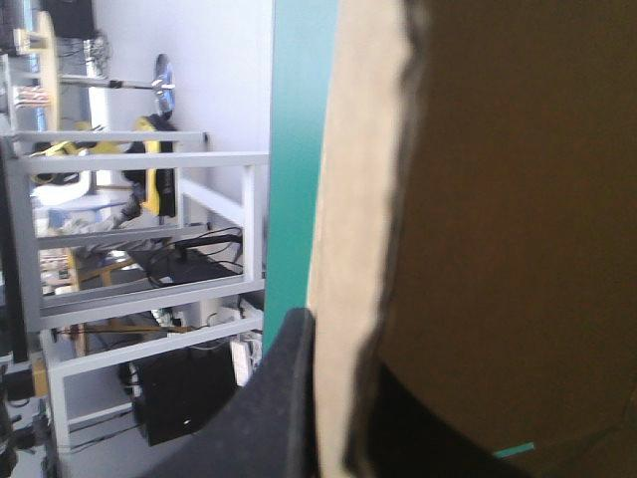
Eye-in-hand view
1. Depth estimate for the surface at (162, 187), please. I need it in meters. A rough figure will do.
~3.2 m
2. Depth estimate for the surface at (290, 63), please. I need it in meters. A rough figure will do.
~0.5 m
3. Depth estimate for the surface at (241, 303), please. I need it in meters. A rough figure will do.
~2.5 m
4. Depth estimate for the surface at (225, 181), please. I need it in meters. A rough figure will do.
~2.8 m
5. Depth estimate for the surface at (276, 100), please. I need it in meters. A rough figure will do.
~0.5 m
